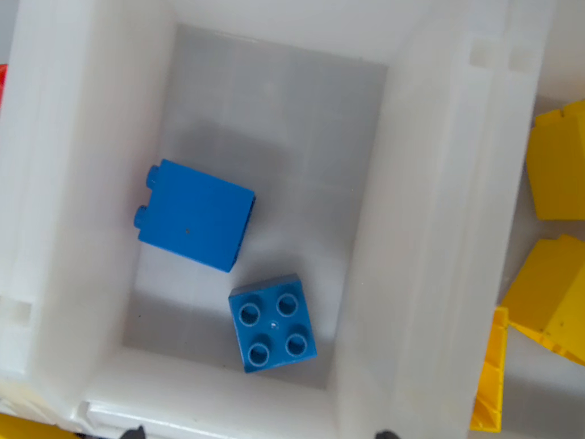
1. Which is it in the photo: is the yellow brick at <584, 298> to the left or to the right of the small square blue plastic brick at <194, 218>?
Right.
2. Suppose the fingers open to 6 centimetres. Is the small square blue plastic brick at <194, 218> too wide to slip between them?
No.
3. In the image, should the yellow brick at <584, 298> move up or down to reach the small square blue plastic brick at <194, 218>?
Up.
